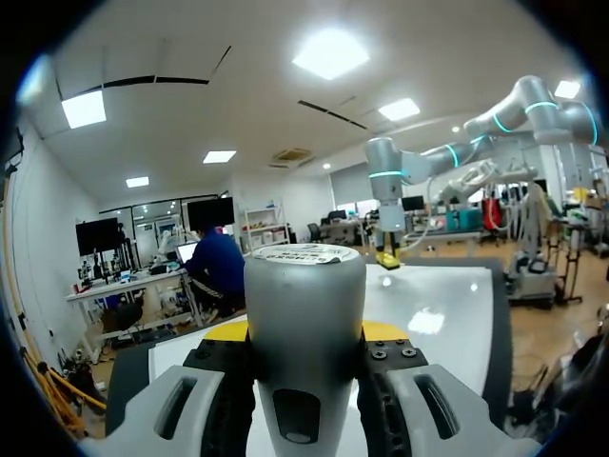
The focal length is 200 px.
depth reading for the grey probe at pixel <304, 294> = 0.07 meters
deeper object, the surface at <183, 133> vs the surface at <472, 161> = The surface at <183, 133>
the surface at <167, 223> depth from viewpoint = 4.70 meters
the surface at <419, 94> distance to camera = 2.13 meters
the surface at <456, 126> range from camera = 2.88 meters
